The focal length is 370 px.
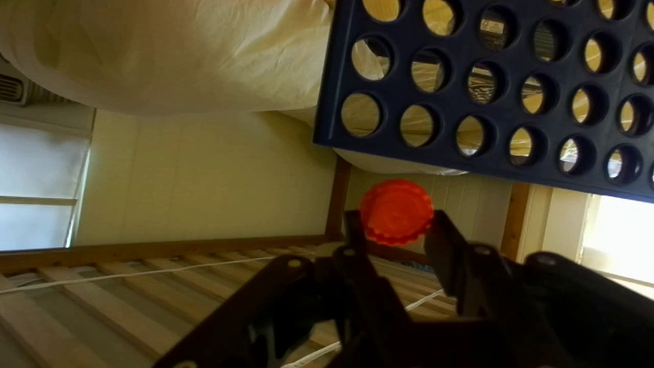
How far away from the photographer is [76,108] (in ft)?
3.812

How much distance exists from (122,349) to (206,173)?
92.6 centimetres

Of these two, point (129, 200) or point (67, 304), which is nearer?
point (67, 304)

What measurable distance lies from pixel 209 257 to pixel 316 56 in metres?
1.061

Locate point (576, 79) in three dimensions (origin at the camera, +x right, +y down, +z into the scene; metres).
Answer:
(0.148, -0.064, 0.225)

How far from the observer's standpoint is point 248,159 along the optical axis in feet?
5.634

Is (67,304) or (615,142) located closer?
(615,142)

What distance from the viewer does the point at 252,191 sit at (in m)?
1.743

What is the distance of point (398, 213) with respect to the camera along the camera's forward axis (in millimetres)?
158

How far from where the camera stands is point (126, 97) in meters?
0.512

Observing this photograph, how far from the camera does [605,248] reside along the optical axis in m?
1.539

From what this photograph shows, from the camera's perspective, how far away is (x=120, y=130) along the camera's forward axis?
1.283 meters

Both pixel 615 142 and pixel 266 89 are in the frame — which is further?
pixel 266 89

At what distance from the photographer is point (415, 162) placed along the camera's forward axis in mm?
219

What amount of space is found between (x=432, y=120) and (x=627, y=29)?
0.397ft

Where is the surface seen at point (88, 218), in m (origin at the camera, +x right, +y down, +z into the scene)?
(-0.776, 0.102, 1.211)

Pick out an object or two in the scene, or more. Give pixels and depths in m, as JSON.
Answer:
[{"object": "grid", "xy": [452, 104], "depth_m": 0.217}, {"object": "orange-red disc", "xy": [396, 209], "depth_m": 0.158}]

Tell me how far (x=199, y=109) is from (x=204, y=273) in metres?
0.780
